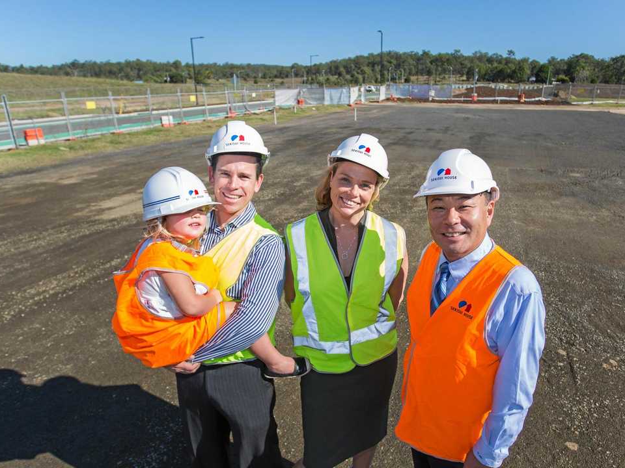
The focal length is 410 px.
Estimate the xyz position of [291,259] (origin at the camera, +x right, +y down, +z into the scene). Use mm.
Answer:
(-111, 139, 2228)

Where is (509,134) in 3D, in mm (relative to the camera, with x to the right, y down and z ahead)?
(9967, -5055, 20047)

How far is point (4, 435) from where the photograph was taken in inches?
131

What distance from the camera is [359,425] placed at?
2.39 m

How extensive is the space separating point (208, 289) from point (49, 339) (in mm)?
3662

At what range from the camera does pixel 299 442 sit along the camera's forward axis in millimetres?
3102

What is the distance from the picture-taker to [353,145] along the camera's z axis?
2207 mm

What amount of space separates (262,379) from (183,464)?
4.35 ft

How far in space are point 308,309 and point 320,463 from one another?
915 mm

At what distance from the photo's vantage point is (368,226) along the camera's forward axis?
89.5 inches

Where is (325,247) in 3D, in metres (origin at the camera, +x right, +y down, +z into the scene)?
(0.07, 0.07, 2.17)

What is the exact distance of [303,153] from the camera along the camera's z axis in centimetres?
1513

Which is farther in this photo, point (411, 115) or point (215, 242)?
point (411, 115)

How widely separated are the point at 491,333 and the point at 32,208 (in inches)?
401

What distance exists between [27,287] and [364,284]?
5387 millimetres

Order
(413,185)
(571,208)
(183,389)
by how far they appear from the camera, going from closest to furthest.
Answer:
(183,389) → (571,208) → (413,185)

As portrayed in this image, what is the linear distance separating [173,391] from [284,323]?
1417 mm

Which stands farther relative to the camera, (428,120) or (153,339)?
(428,120)

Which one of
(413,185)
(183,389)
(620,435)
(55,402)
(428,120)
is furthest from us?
(428,120)

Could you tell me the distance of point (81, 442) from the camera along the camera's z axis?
3199mm

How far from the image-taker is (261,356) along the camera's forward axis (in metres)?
2.09

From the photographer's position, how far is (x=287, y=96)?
3916 cm

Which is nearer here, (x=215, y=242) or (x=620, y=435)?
(x=215, y=242)
